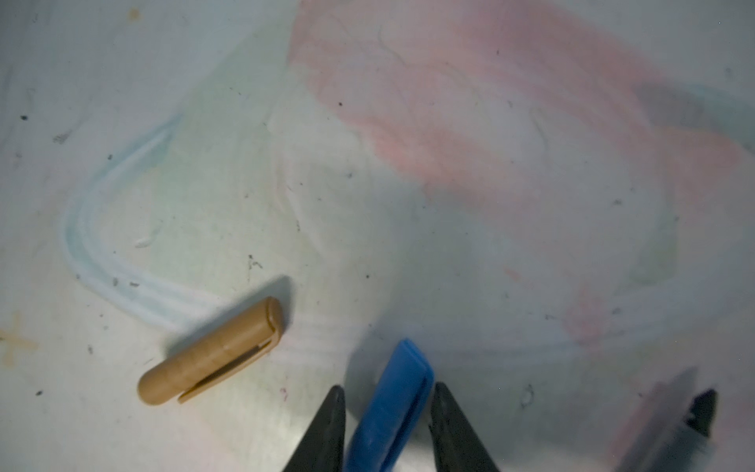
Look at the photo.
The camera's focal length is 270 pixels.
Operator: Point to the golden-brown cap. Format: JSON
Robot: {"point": [211, 356]}
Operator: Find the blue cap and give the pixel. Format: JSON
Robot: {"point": [392, 413]}
